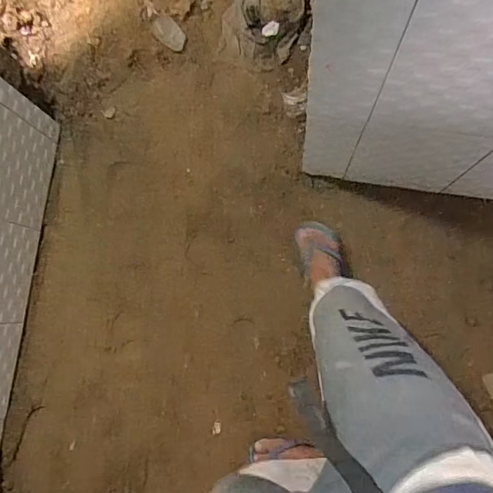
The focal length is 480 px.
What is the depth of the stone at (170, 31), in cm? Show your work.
Edge pixels: (154, 19), (184, 48)
Real span ≈ 12.9 cm
Span in the image = √((184 - 154)² + (48 - 19)²) = 42 px
Distance = focal length × real span / span in the image = 480 × 12.9 / 42 = 147.4 cm
